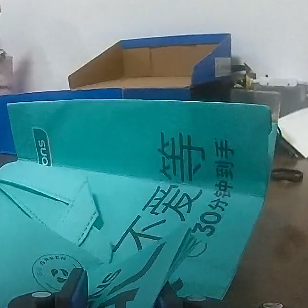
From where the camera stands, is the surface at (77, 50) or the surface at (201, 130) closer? surface at (201, 130)
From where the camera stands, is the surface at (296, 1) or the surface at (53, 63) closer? surface at (296, 1)
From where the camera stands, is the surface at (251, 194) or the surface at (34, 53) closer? surface at (251, 194)
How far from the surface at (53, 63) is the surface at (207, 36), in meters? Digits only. 0.53
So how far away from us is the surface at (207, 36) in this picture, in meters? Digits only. 0.79
